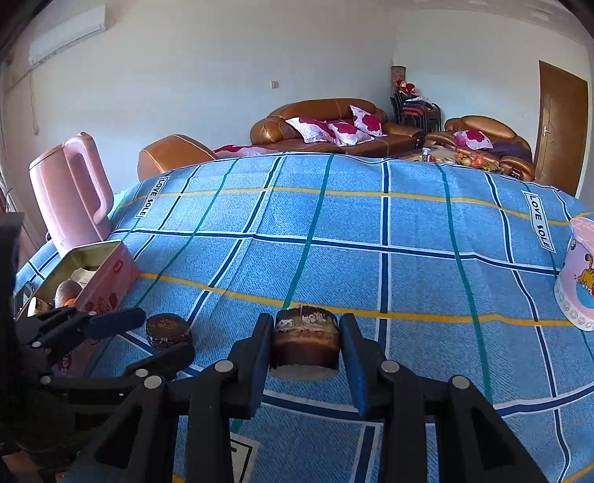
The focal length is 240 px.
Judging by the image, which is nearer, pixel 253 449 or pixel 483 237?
pixel 253 449

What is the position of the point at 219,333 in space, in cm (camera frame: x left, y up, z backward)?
(6.1, -7.1, -17.3)

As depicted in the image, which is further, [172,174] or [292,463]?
[172,174]

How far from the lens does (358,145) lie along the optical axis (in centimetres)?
217.3

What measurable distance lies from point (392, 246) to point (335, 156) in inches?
6.33

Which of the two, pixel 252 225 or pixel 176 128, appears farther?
pixel 176 128

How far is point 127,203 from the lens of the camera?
0.412 m

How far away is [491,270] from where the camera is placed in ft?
0.593

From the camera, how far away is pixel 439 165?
0.278 metres

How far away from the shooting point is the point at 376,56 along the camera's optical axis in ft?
9.481

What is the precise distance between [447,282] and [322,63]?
10.772 feet

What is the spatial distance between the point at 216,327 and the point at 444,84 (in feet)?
14.169

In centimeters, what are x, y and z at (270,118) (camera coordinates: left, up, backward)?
(27.7, 126.7, -225.8)

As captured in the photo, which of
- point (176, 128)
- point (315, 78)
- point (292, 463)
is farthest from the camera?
point (315, 78)

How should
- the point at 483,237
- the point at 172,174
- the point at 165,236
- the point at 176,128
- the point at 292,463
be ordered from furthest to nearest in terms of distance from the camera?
the point at 176,128 > the point at 172,174 > the point at 165,236 > the point at 483,237 > the point at 292,463

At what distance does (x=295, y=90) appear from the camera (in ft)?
8.072

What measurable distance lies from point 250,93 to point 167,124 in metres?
0.923

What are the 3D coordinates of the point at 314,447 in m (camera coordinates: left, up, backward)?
(-0.009, -0.113, -0.098)

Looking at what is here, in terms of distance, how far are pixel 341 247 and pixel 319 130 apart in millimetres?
2106

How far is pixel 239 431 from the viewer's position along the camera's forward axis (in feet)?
0.352

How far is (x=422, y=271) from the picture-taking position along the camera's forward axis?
0.645 ft

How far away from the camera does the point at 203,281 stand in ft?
0.731

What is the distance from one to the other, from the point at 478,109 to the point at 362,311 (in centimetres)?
405.9
